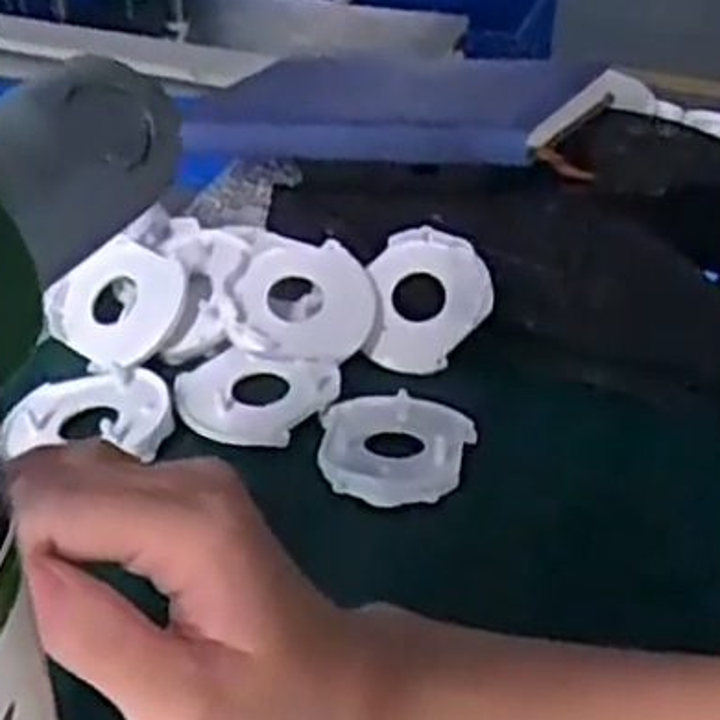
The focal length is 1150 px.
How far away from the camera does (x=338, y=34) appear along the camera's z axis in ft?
6.19

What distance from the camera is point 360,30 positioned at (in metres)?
1.93

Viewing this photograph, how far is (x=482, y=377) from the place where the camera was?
51.6 centimetres

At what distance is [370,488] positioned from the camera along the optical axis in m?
0.46

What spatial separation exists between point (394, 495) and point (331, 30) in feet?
4.99

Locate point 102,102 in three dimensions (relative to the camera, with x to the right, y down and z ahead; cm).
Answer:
(-3.8, -3.8, 17.1)

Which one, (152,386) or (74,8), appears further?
(74,8)

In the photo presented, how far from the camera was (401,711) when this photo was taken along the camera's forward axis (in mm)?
296

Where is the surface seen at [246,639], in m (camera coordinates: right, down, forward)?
(-0.026, 0.063, 0.267)

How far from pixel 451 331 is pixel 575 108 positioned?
0.499 ft

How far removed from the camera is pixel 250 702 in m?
0.26

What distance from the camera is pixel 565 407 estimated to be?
0.51m

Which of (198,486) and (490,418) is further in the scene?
(490,418)

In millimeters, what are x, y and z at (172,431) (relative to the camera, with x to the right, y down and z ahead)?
(-78, 30, 489)

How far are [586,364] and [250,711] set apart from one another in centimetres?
29.6

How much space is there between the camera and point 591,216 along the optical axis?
1.776 feet

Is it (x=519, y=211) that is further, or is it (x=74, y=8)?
(x=74, y=8)

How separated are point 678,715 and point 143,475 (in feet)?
0.53

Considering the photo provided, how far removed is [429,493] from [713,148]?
287mm

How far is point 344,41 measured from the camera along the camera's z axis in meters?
1.89

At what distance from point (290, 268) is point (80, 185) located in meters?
0.37

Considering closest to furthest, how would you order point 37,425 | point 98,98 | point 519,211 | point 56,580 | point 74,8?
point 98,98
point 56,580
point 37,425
point 519,211
point 74,8

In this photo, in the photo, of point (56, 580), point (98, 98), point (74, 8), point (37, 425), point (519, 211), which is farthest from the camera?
point (74, 8)
